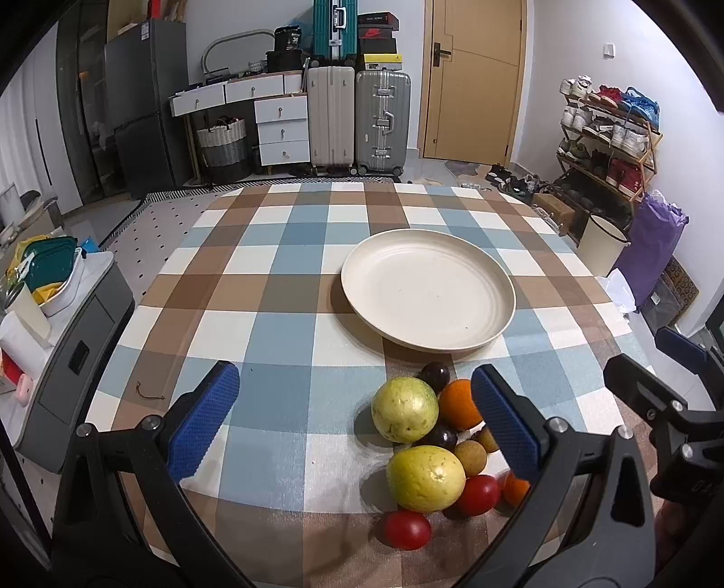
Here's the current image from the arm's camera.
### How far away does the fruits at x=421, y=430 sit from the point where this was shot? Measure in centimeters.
18.3 cm

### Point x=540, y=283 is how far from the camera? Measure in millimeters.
378 mm

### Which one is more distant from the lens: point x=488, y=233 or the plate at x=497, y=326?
point x=488, y=233

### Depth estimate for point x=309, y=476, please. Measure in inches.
7.4 in

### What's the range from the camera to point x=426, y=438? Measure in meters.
0.197 m

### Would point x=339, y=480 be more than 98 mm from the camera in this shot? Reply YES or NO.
YES

